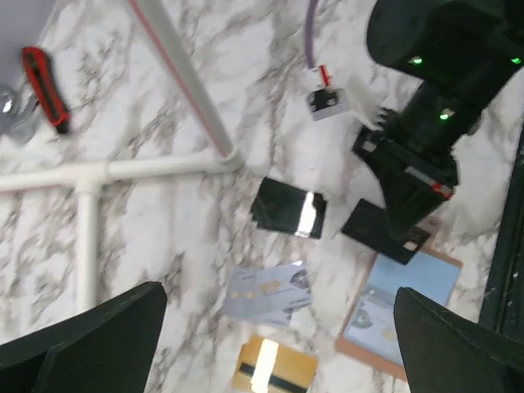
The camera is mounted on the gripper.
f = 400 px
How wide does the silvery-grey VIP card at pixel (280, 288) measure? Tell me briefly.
The silvery-grey VIP card at pixel (280, 288): about 0.053 m.

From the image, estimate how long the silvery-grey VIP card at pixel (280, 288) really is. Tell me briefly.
Roughly 0.104 m at its longest.

